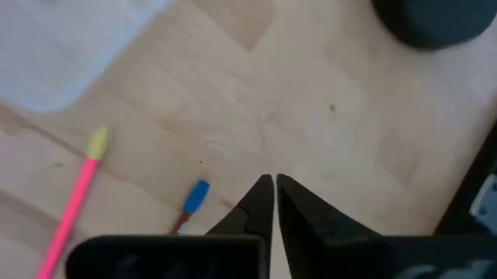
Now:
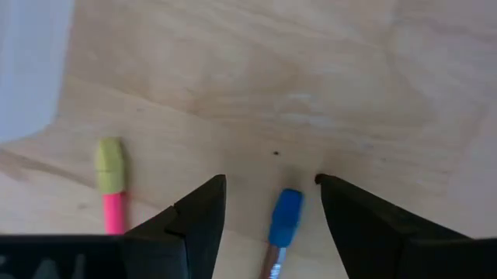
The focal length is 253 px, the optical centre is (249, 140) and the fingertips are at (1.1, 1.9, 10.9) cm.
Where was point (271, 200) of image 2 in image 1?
[190, 186]
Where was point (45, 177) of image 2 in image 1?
[34, 137]
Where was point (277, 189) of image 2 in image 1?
[195, 180]
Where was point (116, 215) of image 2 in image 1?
[88, 175]
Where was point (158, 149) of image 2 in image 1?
[134, 142]
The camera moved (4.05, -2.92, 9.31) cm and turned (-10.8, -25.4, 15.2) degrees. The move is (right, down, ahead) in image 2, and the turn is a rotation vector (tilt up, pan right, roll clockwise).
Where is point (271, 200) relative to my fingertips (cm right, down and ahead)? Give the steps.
Same point in image 1: (190, 186)
Lens distortion: small
Corrected for the turn = (190, 186) rotated by (10.8, 25.4, -15.2) degrees = (311, 136)
Disparity in y = 136 - 200 = -64 px
Pixels from centre = 136 - 140 = -4 px
Depth = (focal length * move down - pixels from centre * move ahead) / disparity = (253 * (-2.92) - (-4) * 9.31) / (-64) = (-738.76 - (-37.24)) / (-64) = -701.52 / (-64) = 11.0 cm
Right of the camera = (x - centre x) * depth / focal length = (271 - 249) * 11.0 / 253 = 1.0 cm
Down from the camera = (y - centre y) * depth / focal length = (200 - 140) * 11.0 / 253 = 2.6 cm
Offset = (right, down, depth) - fingertips = (1.0, 2.6, 11.0) - (1.1, 1.9, 10.9) = (-0.1, 0.7, 0.1) cm
Between the fingers? yes
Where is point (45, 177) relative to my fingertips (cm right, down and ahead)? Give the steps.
Same point in image 1: (34, 137)
Lens distortion: small
Corrected for the turn = (34, 137) rotated by (10.8, 25.4, -15.2) degrees = (180, 126)
Disparity in x = 180 - 45 = 135 px
Pixels from centre = 180 - 249 = -69 px
Depth = (focal length * move right - pixels from centre * move ahead) / disparity = (253 * 4.05 - (-69) * 9.31) / 135 = (1024.65 - (-642.39)) / 135 = 1667.04 / 135 = 12.3 cm
Right of the camera ≈ -10.1 cm
Down from the camera ≈ 1.8 cm
Offset = (right, down, depth) - fingertips = (-10.1, 1.8, 12.3) - (1.1, 1.9, 10.9) = (-11.2, -0.1, 1.4) cm
Between the fingers? no
